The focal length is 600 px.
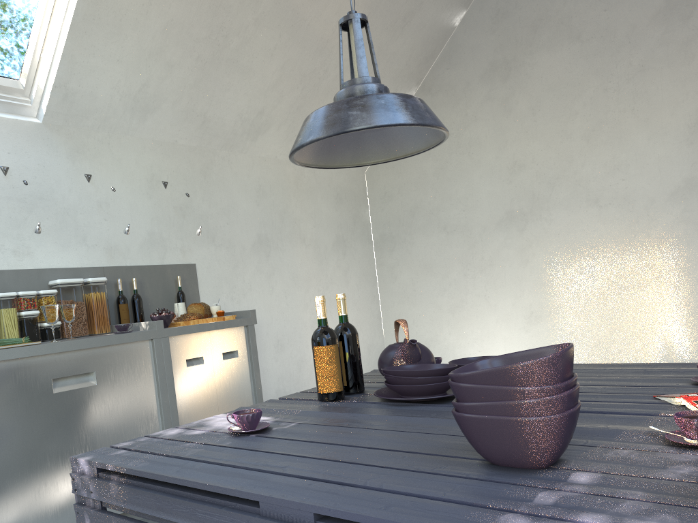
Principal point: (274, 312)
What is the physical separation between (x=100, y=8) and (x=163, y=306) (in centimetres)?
186

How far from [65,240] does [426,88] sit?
3.74 meters

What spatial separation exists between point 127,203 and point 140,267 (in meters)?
0.44

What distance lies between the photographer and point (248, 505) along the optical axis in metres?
1.11

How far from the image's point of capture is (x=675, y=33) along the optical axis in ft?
14.0

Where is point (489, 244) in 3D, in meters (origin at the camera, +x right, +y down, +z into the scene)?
(1.92, -0.61, 5.33)

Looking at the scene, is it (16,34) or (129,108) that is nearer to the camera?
(16,34)

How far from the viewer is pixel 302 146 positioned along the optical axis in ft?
4.96

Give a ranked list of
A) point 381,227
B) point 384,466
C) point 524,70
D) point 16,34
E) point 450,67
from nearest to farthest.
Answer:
point 384,466
point 16,34
point 524,70
point 450,67
point 381,227

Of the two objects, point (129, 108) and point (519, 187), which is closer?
point (129, 108)

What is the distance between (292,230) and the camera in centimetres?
522

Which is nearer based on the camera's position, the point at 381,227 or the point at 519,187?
the point at 519,187

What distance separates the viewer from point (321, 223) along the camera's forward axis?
5538mm

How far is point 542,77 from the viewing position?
4.90m

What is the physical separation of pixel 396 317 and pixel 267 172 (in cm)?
204

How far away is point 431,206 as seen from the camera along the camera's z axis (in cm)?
568

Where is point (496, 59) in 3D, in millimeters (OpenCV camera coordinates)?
(1930, -2180, 5138)

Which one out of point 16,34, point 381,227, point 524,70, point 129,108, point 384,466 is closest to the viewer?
point 384,466

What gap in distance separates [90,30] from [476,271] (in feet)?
12.2

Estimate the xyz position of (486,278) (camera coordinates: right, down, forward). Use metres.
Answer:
(1.91, -0.31, 5.38)

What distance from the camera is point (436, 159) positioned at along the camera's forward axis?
18.4ft

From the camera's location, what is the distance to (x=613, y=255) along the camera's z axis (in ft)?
15.3

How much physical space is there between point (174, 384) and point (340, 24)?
235 centimetres
